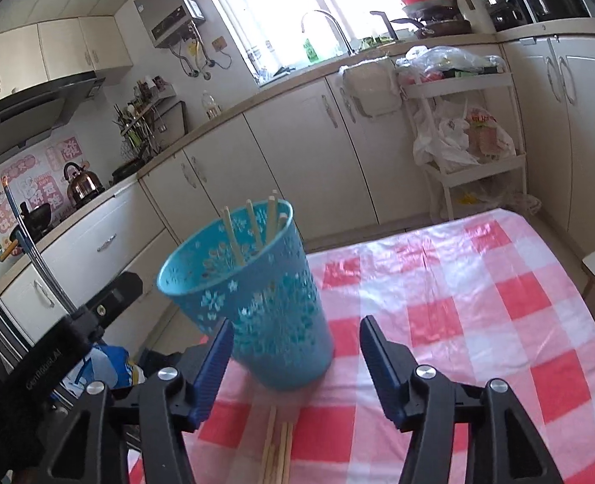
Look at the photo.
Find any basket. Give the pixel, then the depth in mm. column 270, row 313, 180 mm
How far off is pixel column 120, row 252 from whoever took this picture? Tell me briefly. Its depth is about 1086 mm.
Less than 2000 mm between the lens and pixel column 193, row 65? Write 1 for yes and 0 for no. 1
